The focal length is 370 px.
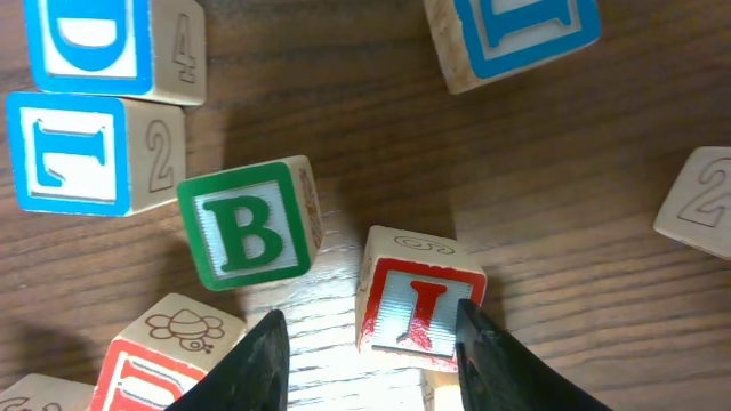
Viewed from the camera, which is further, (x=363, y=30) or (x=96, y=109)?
(x=363, y=30)

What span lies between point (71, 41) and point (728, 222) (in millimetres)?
172

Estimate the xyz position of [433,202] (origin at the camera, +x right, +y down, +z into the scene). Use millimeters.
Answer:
(24, 0, 122)

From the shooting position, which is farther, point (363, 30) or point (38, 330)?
point (38, 330)

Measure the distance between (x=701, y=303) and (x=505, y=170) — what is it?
83 millimetres

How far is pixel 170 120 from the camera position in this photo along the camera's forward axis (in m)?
0.111

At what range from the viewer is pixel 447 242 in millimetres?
119

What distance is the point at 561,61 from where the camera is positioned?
113 millimetres

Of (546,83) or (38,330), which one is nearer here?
(546,83)

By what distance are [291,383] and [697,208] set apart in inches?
5.60

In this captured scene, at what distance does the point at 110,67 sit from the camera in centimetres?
8.8

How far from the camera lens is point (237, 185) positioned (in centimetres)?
9.2

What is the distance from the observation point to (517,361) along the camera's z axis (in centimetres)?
6.5

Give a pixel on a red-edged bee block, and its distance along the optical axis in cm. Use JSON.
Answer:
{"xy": [170, 344], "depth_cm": 10.6}

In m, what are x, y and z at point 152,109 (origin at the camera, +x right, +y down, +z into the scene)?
(-0.057, -0.026, 0.101)

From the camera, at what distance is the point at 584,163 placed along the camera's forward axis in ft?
0.389

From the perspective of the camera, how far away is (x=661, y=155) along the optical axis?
117mm

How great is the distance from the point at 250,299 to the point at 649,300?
13.8 centimetres
